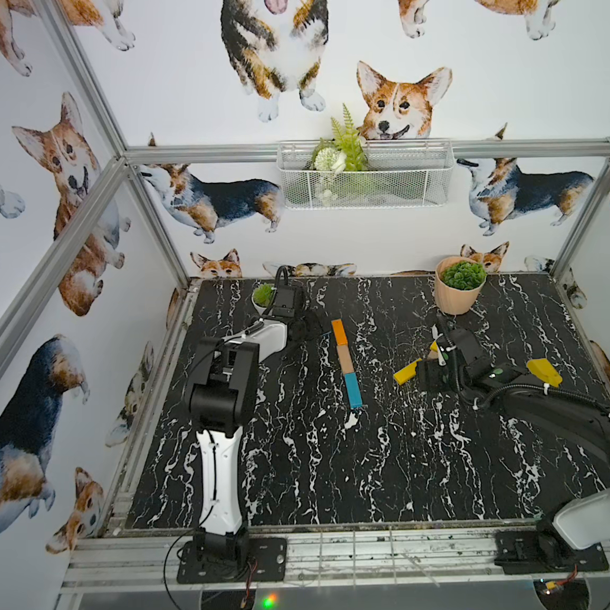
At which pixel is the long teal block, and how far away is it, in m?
(356, 401), 0.955 m
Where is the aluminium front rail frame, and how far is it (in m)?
(448, 555), 0.768 m
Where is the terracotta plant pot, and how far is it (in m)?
(459, 281), 1.076 m
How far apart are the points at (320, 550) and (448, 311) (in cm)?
68.0
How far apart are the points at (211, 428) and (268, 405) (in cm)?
37.9
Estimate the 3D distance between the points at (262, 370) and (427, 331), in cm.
46.6
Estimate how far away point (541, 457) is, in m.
0.880
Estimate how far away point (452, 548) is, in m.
0.767
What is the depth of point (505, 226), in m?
1.151
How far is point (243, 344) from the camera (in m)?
0.608
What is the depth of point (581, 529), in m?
0.606
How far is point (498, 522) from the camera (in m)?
0.808
